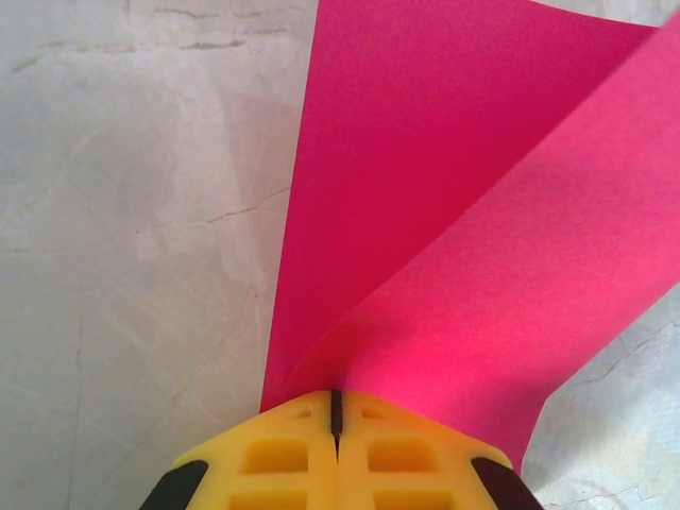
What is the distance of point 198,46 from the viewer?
6.5 centimetres

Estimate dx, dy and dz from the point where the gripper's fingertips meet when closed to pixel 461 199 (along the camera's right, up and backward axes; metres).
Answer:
(0.028, 0.048, 0.000)

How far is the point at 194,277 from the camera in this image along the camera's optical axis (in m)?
0.073

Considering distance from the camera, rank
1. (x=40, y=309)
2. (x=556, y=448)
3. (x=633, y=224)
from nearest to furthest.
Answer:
(x=40, y=309) → (x=633, y=224) → (x=556, y=448)

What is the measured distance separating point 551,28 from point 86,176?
10.4 centimetres

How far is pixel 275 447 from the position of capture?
7.1cm

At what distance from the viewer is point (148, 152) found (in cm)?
6.5

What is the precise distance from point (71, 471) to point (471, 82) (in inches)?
4.13

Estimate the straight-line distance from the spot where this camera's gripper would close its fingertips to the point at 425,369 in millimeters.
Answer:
25

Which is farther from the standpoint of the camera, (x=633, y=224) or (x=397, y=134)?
(x=633, y=224)

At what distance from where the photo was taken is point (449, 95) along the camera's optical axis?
0.283 feet

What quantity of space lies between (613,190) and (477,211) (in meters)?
0.048

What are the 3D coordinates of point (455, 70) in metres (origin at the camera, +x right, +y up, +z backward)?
(0.025, 0.038, -0.086)

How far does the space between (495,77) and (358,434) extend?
79 millimetres

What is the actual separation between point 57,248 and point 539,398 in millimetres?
140

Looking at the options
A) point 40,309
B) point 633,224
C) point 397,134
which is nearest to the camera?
point 40,309

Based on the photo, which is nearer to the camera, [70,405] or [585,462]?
[70,405]

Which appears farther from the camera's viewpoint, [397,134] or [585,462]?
[585,462]

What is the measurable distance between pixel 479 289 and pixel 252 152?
0.065 metres

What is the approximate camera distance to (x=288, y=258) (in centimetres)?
8.0

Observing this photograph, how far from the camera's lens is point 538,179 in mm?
102

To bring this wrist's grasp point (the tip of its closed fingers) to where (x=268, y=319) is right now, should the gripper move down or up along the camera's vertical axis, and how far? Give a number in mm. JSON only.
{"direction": "up", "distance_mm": 23}

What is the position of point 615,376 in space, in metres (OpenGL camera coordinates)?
(0.112, -0.048, -0.164)

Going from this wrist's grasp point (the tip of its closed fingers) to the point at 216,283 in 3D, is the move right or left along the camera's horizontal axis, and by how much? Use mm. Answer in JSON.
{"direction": "left", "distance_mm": 22}

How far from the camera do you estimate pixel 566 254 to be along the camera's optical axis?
0.375 ft

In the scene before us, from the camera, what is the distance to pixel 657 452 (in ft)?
0.673

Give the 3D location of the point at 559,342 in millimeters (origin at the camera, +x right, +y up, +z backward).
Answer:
(70, -27, -128)
